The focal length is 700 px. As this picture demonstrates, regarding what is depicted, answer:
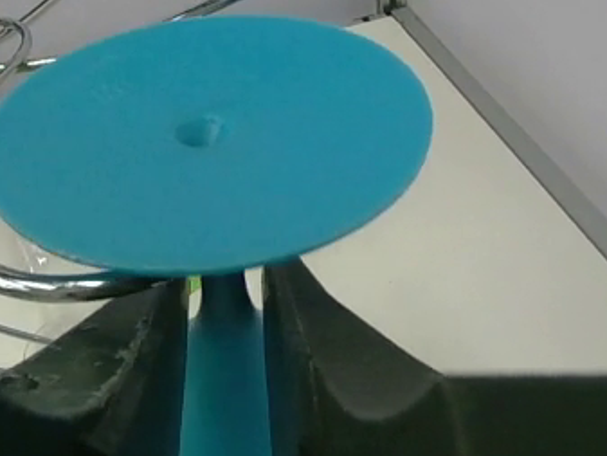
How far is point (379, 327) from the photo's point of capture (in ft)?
1.668

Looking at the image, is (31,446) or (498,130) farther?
(498,130)

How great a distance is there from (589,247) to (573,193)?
69mm

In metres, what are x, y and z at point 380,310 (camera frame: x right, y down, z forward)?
(0.054, 0.058, 0.517)

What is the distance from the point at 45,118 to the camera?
0.391ft

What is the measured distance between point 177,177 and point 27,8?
790mm

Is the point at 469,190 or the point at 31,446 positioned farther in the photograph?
the point at 469,190

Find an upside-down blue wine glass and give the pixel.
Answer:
[202,145]

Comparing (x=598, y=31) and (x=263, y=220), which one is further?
(x=598, y=31)

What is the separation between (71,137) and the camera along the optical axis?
0.115m

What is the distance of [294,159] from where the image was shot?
110mm

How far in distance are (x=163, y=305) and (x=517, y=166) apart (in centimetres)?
55.2

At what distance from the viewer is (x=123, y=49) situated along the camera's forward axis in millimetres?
137

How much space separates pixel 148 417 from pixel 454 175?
1.833ft

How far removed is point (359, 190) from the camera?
10.3cm

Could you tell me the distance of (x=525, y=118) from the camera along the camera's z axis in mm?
655

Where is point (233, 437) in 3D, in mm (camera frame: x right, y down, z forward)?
(-14, 40, 139)

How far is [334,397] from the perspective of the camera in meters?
0.070
